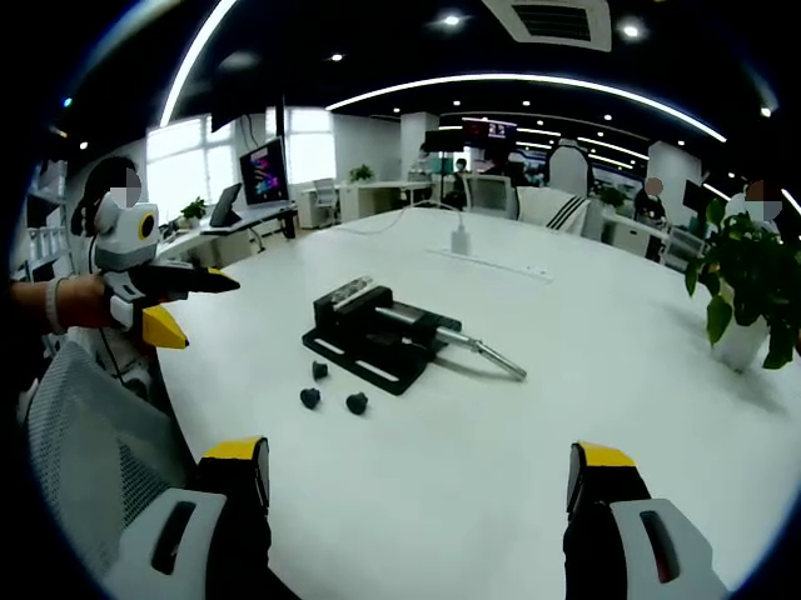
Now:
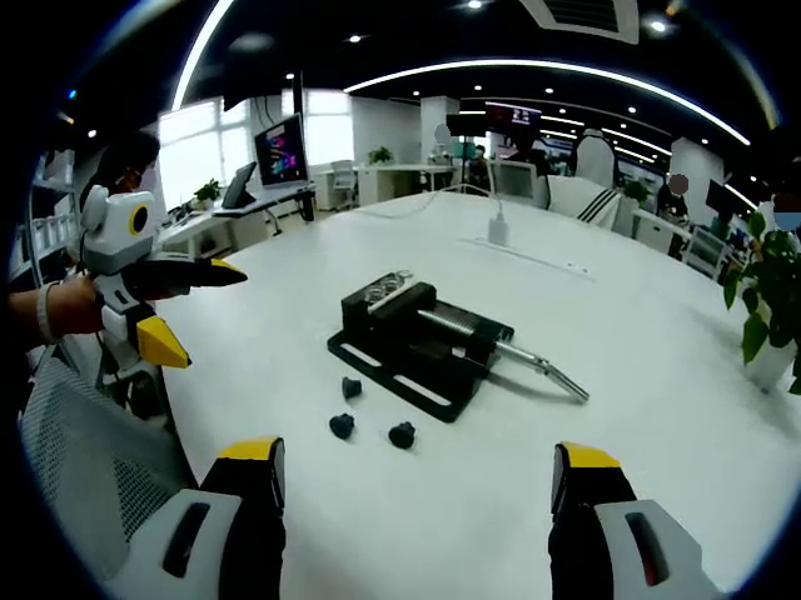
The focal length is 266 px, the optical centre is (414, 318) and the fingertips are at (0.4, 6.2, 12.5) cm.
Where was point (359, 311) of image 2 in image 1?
[328, 311]
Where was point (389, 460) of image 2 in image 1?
[346, 424]
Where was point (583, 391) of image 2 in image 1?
[521, 370]
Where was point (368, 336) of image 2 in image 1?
[334, 330]
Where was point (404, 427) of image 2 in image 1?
[359, 397]
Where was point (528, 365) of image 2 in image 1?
[465, 346]
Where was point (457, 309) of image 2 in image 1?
[412, 308]
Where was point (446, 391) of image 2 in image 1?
[395, 370]
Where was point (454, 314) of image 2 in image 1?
[409, 311]
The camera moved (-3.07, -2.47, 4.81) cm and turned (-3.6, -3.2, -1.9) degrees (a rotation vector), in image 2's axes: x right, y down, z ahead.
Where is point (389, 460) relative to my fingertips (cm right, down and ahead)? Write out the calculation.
In image 1: (346, 424)
Lens distortion: too large to triangulate
Depth ≈ 16.6 cm
Right of the camera ≈ -1.7 cm
Down from the camera ≈ 9.9 cm
Offset = (right, down, depth) - fingertips = (-1.7, 9.9, 16.6) - (0.4, 6.2, 12.5) = (-2.1, 3.7, 4.1) cm
If I closed now, would that point be between the fingertips? no
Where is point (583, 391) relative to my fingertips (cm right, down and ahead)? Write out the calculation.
In image 1: (521, 370)
Lens distortion: too large to triangulate
Depth ≈ 19.4 cm
Right of the camera ≈ 14.9 cm
Down from the camera ≈ 6.5 cm
Offset = (right, down, depth) - fingertips = (14.9, 6.5, 19.4) - (0.4, 6.2, 12.5) = (14.5, 0.3, 6.9) cm
If I closed now, would that point be between the fingertips? no
